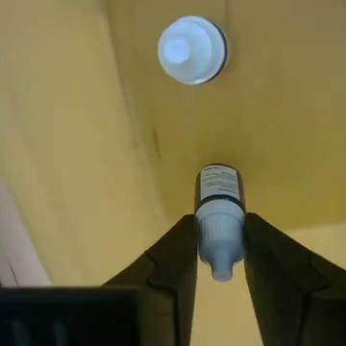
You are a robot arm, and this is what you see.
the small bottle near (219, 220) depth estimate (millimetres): 98
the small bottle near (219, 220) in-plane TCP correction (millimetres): left by 2 and up by 9
